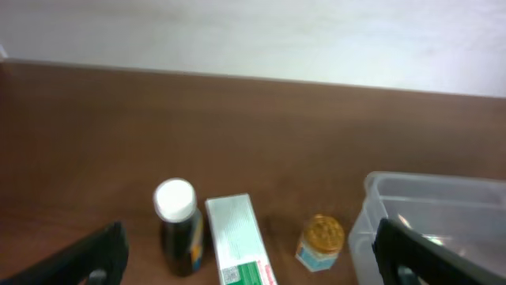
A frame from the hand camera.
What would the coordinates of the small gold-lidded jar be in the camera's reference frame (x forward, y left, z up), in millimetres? (255, -69, -95)
